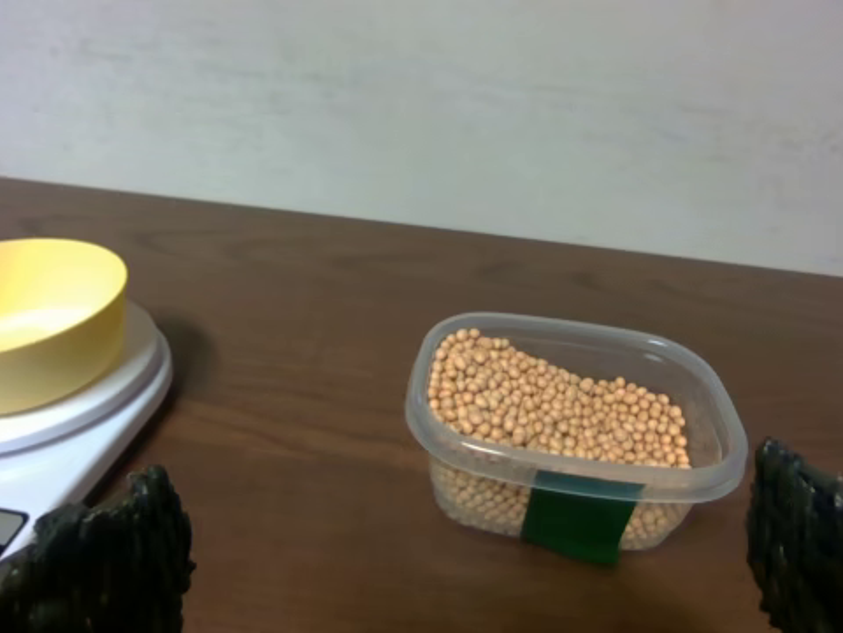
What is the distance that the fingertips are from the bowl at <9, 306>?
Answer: My estimate: 356 mm.
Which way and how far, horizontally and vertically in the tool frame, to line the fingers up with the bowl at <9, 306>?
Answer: Move 263 mm left and 64 mm down.
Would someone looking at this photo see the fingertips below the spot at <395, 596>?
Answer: No.
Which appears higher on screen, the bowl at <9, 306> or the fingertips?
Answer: In the camera image, the bowl at <9, 306> appears higher than the fingertips.
